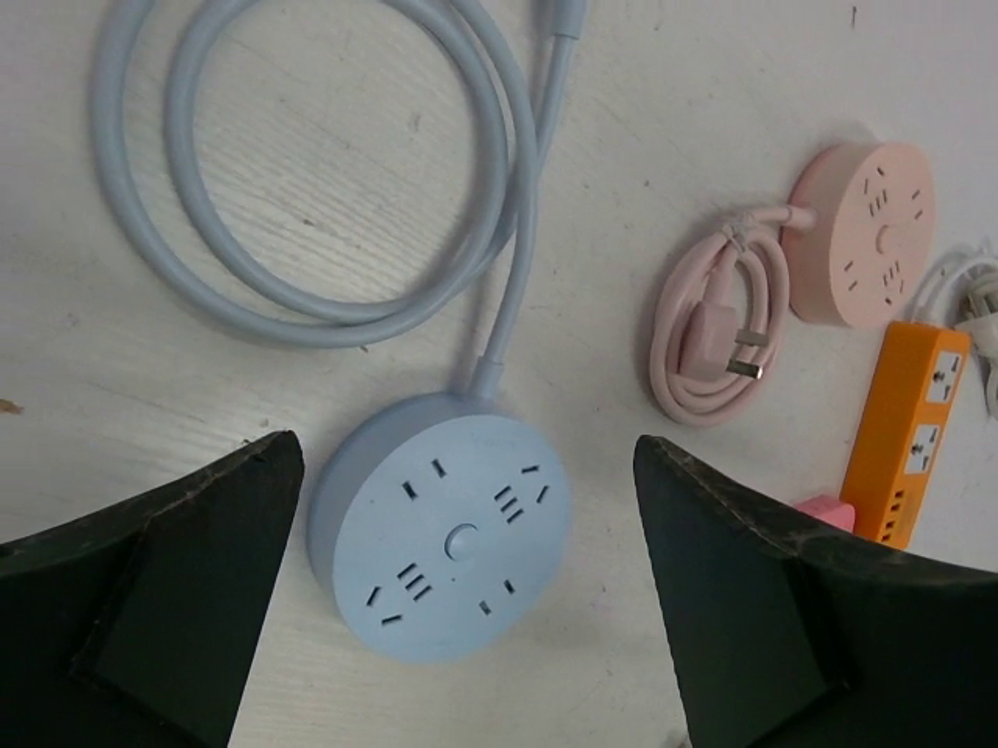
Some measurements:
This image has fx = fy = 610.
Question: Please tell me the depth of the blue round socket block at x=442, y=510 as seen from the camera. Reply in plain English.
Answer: Seen from the camera, the blue round socket block at x=442, y=510 lies at a depth of 22.1 centimetres.

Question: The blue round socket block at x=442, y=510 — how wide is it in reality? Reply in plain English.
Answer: The real-world width of the blue round socket block at x=442, y=510 is close to 9.6 centimetres.

